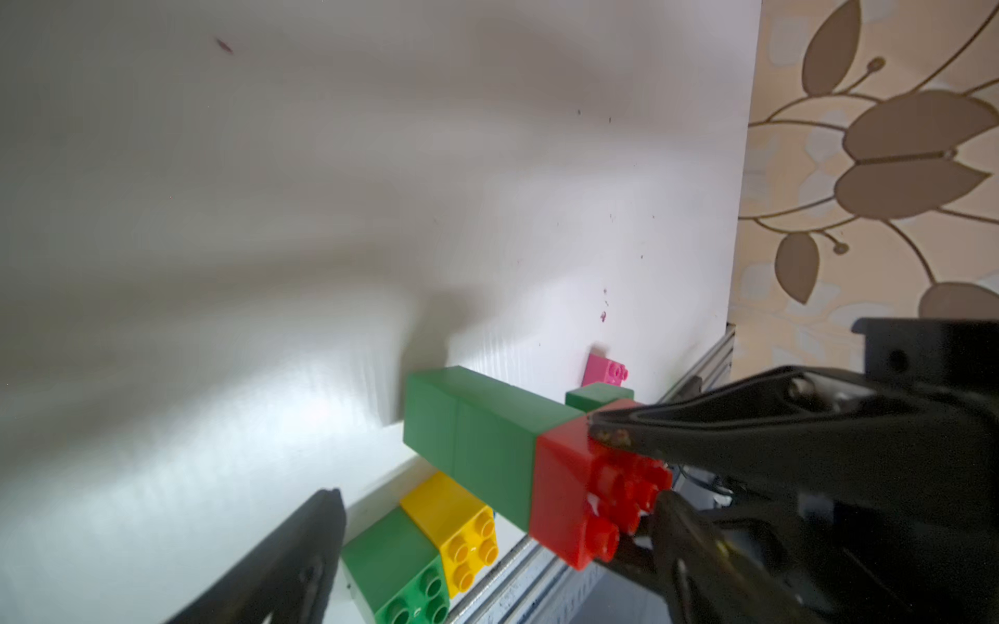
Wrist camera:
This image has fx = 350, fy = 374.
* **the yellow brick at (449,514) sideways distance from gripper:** left by 0.023 m
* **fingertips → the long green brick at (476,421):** 0.042 m
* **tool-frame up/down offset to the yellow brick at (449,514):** down by 0.067 m
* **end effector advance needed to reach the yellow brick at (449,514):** 0.045 m
